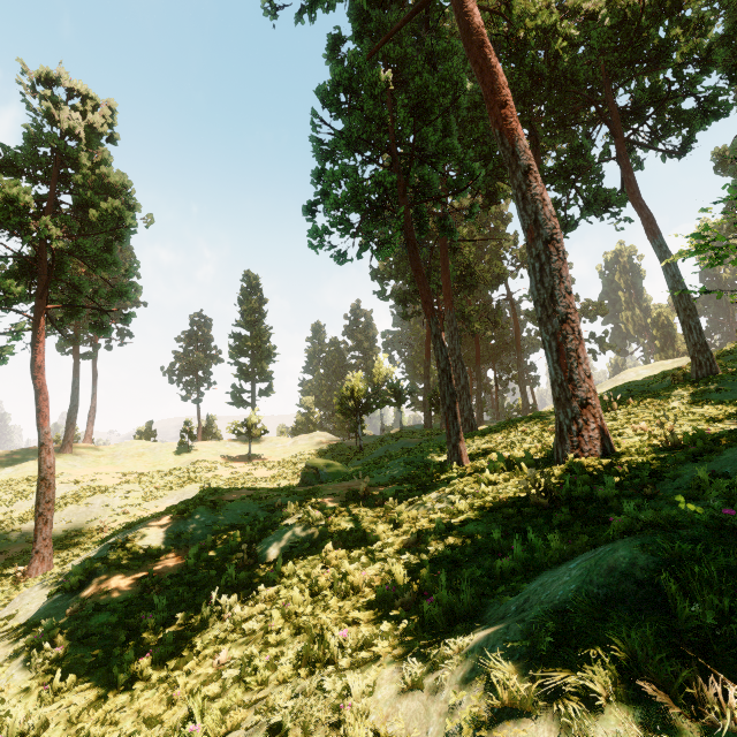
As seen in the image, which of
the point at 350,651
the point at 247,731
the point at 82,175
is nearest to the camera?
the point at 247,731

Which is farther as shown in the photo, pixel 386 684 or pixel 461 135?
pixel 461 135

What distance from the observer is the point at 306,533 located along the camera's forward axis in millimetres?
10633

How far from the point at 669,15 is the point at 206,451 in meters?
49.2

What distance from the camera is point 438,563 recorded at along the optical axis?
6836 millimetres

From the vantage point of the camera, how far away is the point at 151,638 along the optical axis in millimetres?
7441

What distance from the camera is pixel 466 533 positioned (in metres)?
7.56

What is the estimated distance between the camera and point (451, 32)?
88.3 ft

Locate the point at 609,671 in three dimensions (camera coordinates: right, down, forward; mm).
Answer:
(1514, 1904, 2312)

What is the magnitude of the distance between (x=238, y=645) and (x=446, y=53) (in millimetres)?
21873

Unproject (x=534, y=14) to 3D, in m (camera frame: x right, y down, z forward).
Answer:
(9.41, -20.03, 20.84)

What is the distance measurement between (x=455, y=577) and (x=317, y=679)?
267 cm

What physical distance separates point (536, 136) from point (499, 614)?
27129 millimetres

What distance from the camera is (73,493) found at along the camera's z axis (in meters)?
26.1

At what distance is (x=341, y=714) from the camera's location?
333 cm

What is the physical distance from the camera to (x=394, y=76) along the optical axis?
20.4m

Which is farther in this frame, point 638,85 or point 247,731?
point 638,85

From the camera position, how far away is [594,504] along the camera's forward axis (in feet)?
22.1

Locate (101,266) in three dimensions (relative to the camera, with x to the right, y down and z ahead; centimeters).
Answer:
(-1369, -523, 1892)

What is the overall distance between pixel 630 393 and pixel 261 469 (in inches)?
1072

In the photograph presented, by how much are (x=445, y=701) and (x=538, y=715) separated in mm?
842

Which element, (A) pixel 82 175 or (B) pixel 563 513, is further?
(A) pixel 82 175

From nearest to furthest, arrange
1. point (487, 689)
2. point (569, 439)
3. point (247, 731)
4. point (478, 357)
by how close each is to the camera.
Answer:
1. point (487, 689)
2. point (247, 731)
3. point (569, 439)
4. point (478, 357)
